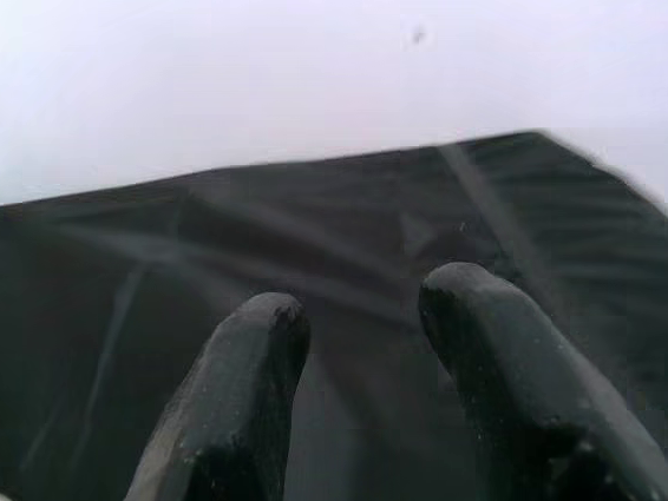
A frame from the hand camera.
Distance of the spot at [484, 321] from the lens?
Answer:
around 7.2 centimetres
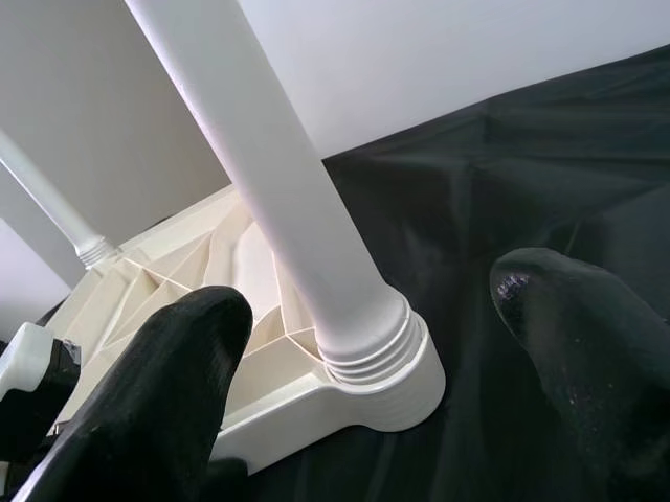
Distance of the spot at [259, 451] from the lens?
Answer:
around 23.2 centimetres
